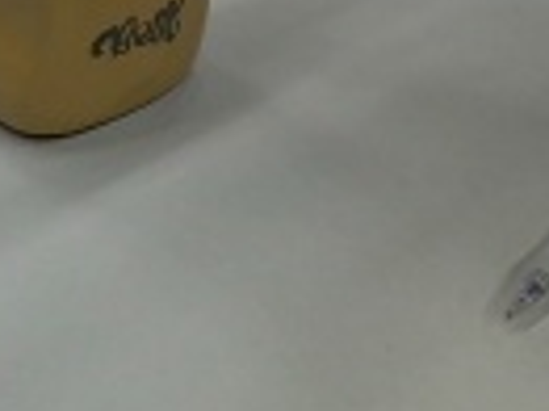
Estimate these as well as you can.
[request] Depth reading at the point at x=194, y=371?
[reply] 22.1cm
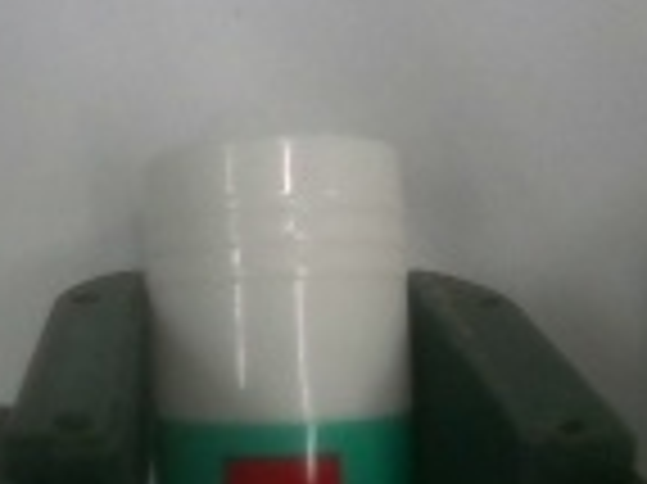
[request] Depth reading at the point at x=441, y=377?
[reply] 8.1cm
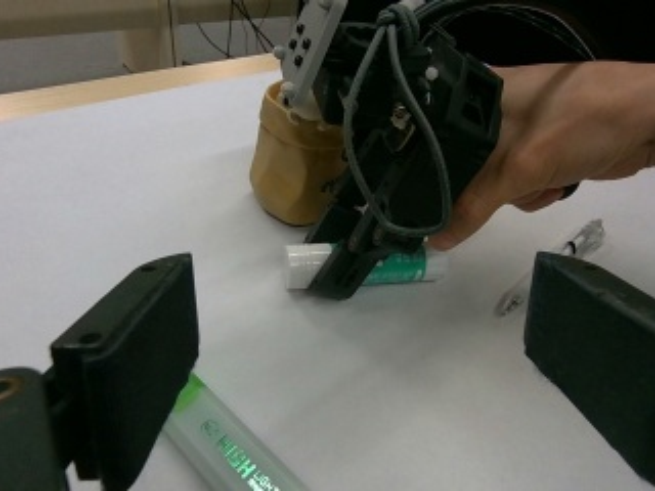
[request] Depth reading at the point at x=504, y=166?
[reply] 20.4cm
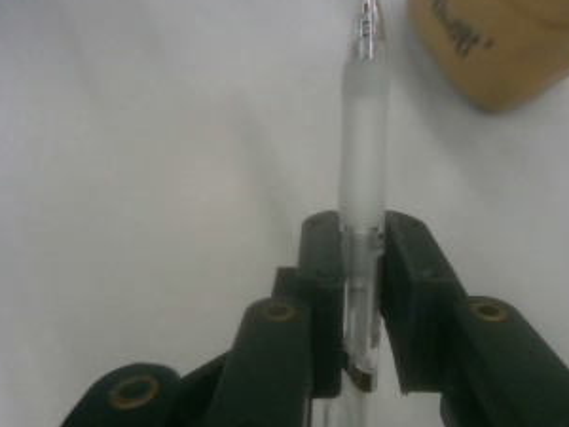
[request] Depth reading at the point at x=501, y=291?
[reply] 16.2cm
